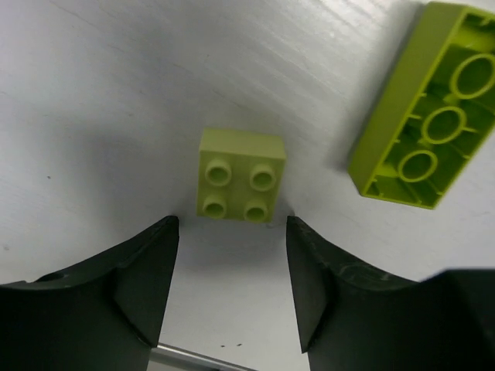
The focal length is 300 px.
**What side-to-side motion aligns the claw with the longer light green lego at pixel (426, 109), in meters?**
Looks like 0.066 m to the right.

